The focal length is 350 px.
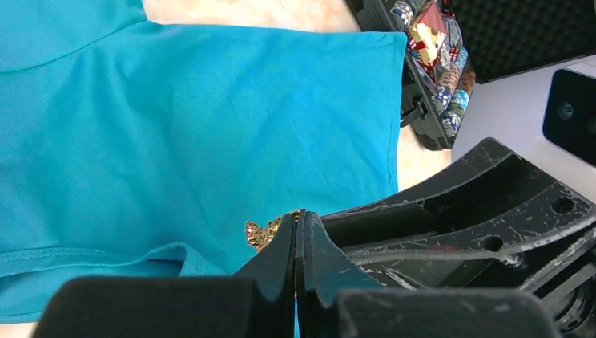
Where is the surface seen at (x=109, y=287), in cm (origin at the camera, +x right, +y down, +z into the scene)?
(-1.9, 1.2, 3.4)

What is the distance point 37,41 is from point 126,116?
3.08 inches

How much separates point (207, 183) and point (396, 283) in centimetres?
22.4

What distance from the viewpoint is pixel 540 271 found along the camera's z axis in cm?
14.3

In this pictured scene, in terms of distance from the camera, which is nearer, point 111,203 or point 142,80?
point 111,203

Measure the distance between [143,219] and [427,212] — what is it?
0.666 feet

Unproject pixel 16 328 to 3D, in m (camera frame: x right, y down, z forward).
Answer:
(-0.188, 0.107, 0.230)

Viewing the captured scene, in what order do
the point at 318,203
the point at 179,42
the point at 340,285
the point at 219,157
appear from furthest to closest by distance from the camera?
the point at 318,203 → the point at 219,157 → the point at 179,42 → the point at 340,285

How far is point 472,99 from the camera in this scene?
0.749 metres

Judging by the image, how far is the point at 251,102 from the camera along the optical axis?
0.379 m

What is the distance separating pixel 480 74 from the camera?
702 millimetres

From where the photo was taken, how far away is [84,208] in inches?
9.72

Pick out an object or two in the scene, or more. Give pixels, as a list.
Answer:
- brooch (261, 232)

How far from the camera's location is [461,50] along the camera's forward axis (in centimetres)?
66.2

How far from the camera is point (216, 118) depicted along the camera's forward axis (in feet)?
1.138

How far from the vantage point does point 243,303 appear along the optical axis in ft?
0.110

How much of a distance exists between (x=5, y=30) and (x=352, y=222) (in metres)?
0.265

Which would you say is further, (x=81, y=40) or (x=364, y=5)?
(x=364, y=5)
